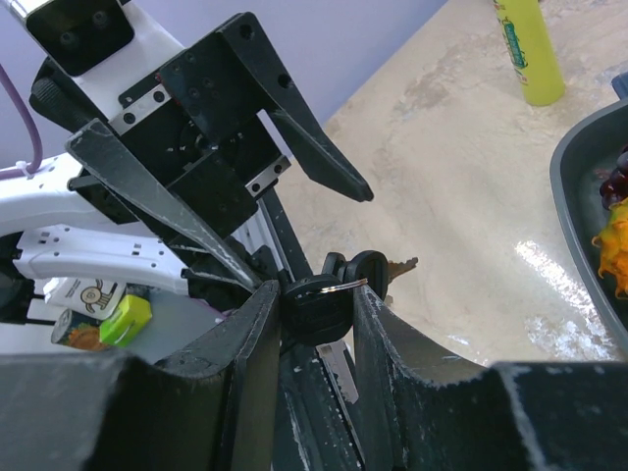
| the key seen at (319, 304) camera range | 0.135m. |
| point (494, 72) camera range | 0.520m. |
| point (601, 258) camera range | 0.294m. |
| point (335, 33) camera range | 0.652m. |
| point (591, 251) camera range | 0.312m. |
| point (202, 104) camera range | 0.216m. |
